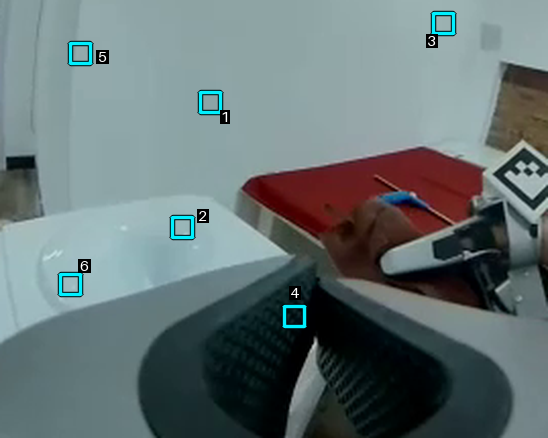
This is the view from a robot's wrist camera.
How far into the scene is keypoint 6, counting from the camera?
About 9 inches.

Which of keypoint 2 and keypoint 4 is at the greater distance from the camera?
Farther: keypoint 2

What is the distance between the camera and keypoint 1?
Looks like 23 inches.

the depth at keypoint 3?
I'd estimate 43 inches.

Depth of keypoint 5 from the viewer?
It's roughly 15 inches from the lens.

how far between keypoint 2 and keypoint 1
~14 inches

